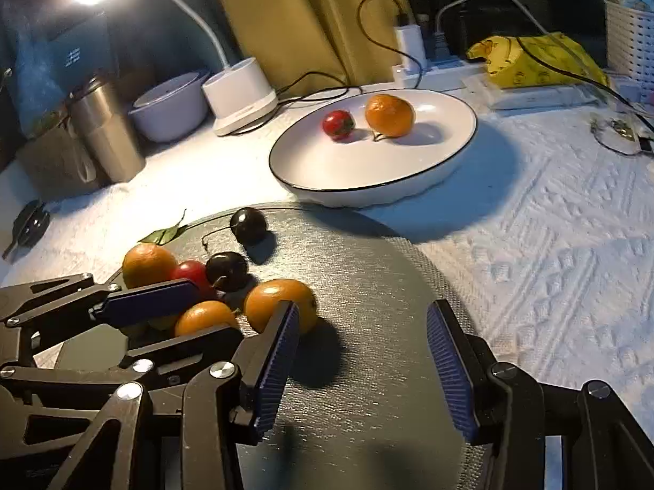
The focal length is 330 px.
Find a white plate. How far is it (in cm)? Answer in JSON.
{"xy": [359, 171], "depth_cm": 26.7}
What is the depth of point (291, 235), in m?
0.227
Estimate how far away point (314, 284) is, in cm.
18.9
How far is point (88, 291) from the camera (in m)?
0.122
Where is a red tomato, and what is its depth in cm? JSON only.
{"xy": [339, 123], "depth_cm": 30.1}
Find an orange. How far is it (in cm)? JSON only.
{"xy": [389, 113], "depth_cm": 26.9}
